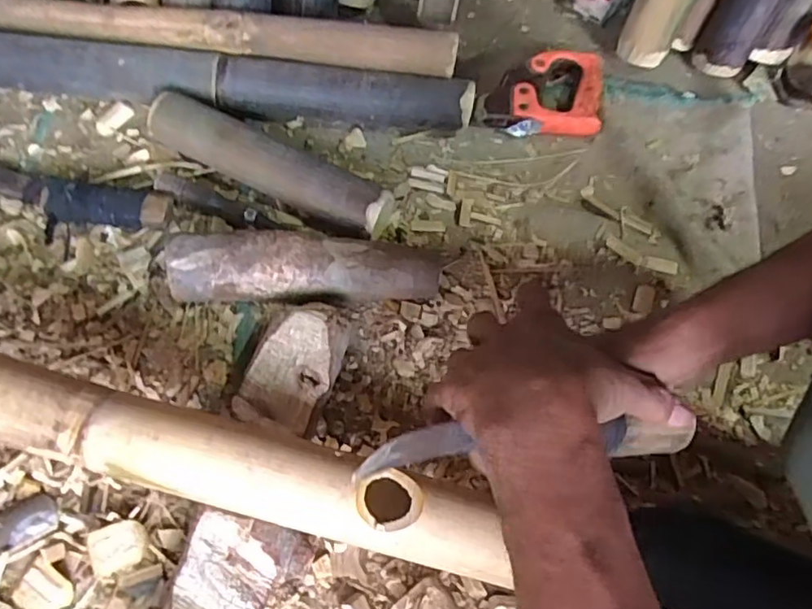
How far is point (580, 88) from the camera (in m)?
0.697
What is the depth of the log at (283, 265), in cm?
55.0
